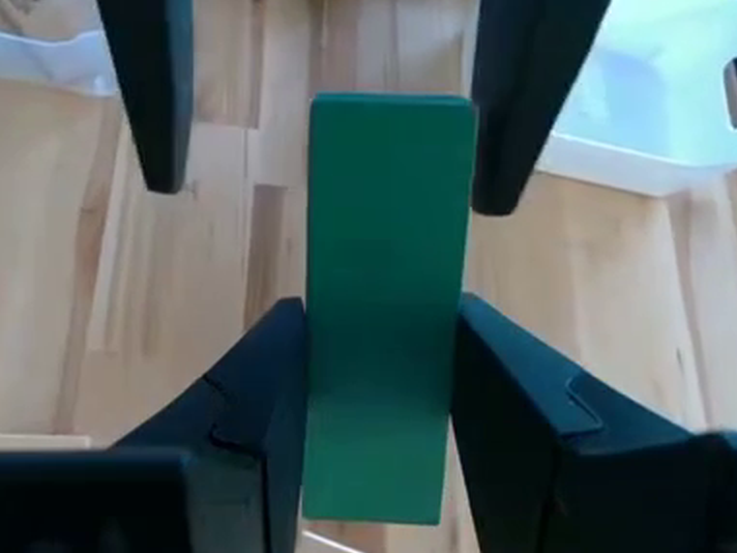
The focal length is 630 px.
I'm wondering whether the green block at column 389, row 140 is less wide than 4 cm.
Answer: yes
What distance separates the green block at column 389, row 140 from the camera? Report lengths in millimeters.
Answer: ~91 mm
